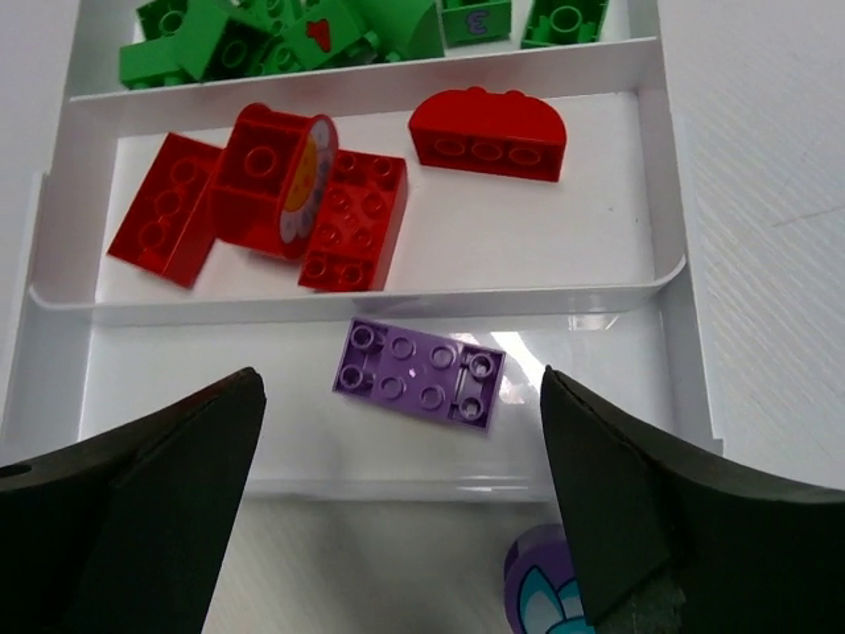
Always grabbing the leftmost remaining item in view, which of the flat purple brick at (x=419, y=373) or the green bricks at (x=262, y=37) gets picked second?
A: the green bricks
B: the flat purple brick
B
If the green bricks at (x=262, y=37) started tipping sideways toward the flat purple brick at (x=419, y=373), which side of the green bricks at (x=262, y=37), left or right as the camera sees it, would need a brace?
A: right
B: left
A
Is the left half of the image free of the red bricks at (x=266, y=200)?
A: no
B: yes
A
